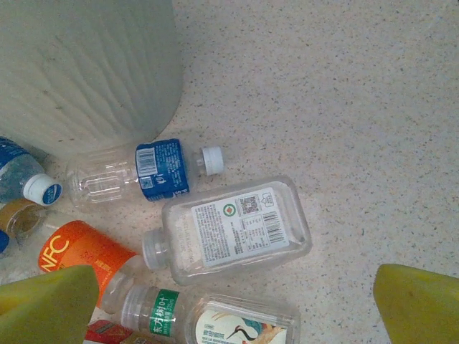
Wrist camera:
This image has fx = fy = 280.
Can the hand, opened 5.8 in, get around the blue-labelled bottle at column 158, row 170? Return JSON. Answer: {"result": true}
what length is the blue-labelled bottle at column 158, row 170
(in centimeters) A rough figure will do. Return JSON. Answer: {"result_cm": 16}
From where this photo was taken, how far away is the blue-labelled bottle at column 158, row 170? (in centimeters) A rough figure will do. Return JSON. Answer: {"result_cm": 28}
